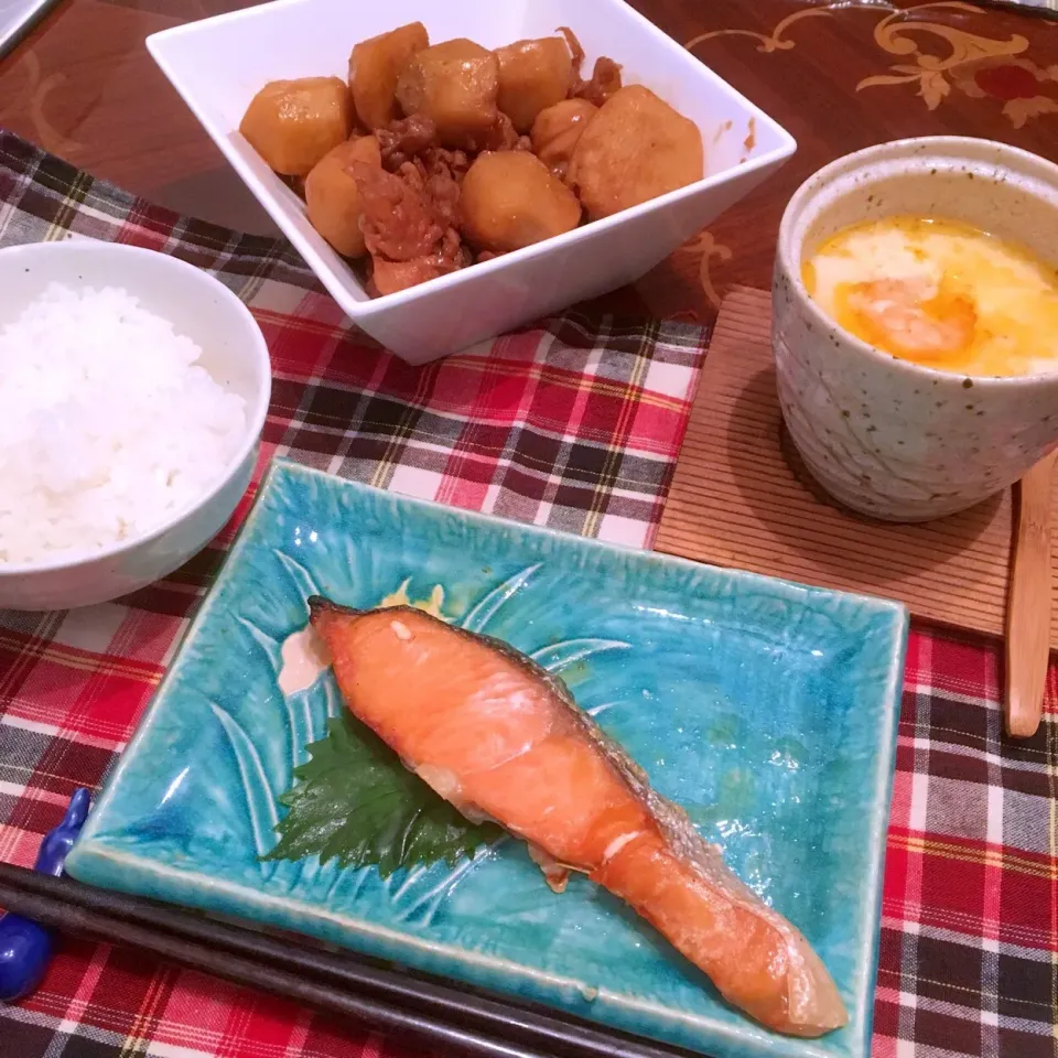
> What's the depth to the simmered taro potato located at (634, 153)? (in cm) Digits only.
45.4
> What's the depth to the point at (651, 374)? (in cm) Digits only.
47.9
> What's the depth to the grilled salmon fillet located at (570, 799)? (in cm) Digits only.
35.4
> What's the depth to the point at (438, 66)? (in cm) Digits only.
45.4
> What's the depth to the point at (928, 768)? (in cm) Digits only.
39.6
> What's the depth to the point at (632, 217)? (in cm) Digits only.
43.6
